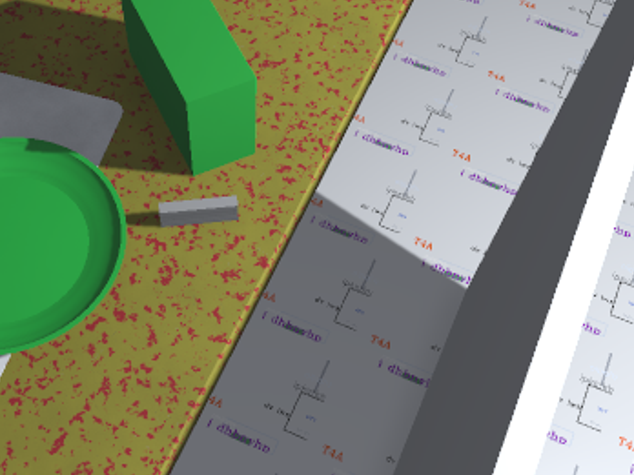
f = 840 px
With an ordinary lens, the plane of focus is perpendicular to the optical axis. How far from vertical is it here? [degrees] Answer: 59 degrees
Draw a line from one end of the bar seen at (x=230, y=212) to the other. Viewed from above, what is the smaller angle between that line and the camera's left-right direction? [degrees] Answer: 9 degrees
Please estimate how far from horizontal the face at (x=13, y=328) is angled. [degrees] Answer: 17 degrees
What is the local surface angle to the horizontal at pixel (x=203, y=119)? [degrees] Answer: 90 degrees
